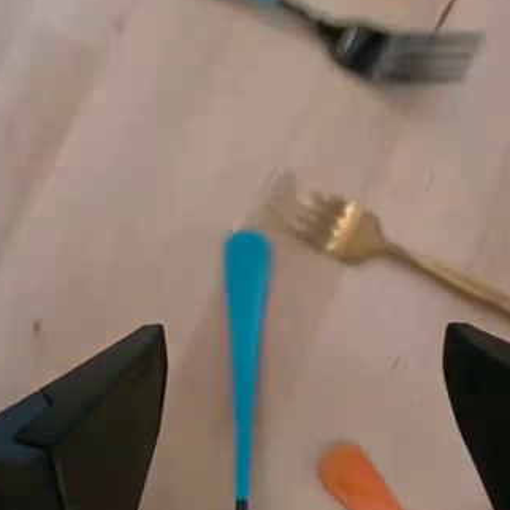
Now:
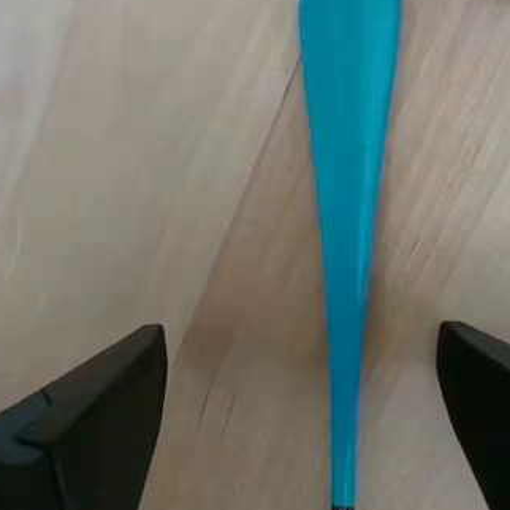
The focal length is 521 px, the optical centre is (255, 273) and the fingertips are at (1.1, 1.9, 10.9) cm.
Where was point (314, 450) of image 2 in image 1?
[226, 467]
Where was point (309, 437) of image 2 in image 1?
[224, 460]
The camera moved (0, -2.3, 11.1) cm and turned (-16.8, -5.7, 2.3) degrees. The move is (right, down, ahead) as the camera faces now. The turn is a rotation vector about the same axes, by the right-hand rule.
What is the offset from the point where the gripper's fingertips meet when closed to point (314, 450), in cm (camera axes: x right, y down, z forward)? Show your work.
In image 1: (226, 467)
Lens distortion: small
With the camera's turn undone = (226, 467) rotated by (16.8, 5.7, -2.3) degrees = (283, 306)
Shift in y = 306 - 450 = -144 px
Pixels from centre = 306 - 273 = 33 px
Depth = (focal length * move down - pixels from centre * move ahead) / shift = (521 * (-2.3) - 33 * 11.1) / (-144) = (-1198.3 - 366.3) / (-144) = -1564.6 / (-144) = 10.9 cm
Right of the camera = (x - centre x) * depth / focal length = (314 - 255) * 10.9 / 521 = 1.2 cm
Down from the camera = (y - centre y) * depth / focal length = (450 - 273) * 10.9 / 521 = 3.7 cm
Offset = (right, down, depth) - fingertips = (1.2, 3.7, 10.9) - (1.1, 1.9, 10.9) = (0.1, 1.8, 0.0) cm
Between the fingers? maybe
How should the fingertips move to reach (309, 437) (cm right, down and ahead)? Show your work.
In image 1: (224, 460)
Lens distortion: small
With the camera's turn undone = (224, 460) rotated by (16.8, 5.7, -2.3) degrees = (281, 300)
Shift in y = 300 - 437 = -137 px
Pixels from centre = 300 - 273 = 27 px
Depth = (focal length * move down - pixels from centre * move ahead) / shift = (521 * (-2.3) - 27 * 11.1) / (-137) = (-1198.3 - 299.7) / (-137) = -1498 / (-137) = 10.9 cm
Right of the camera = (x - centre x) * depth / focal length = (309 - 255) * 10.9 / 521 = 1.1 cm
Down from the camera = (y - centre y) * depth / focal length = (437 - 273) * 10.9 / 521 = 3.4 cm
Offset = (right, down, depth) - fingertips = (1.1, 3.4, 10.9) - (1.1, 1.9, 10.9) = (0.0, 1.5, 0.0) cm
Between the fingers? maybe
